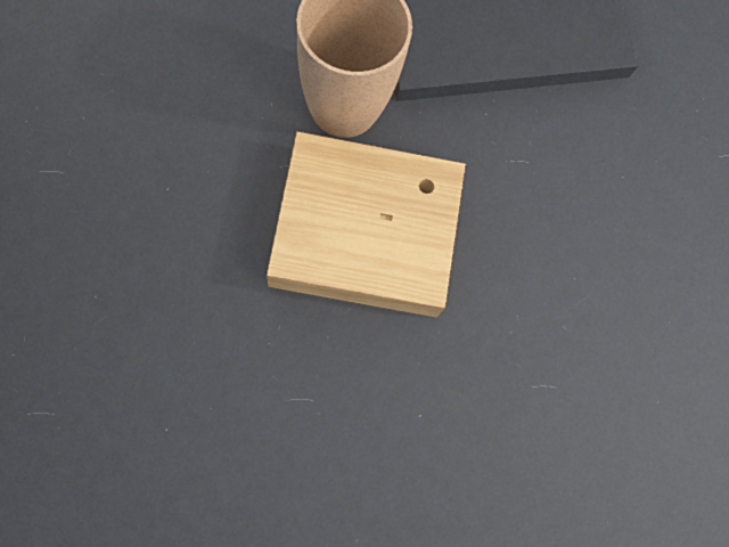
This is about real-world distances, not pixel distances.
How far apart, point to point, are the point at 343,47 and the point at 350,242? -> ~7.0 inches
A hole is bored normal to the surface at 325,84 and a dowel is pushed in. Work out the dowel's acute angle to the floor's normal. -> ~89°
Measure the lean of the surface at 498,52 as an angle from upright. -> ~90°
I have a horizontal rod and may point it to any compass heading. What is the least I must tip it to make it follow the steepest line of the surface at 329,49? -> ~83°
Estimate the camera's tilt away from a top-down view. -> ~16°
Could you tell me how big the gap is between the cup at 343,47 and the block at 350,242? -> ~0.5 inches
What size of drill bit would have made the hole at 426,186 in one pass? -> ~0.5 inches
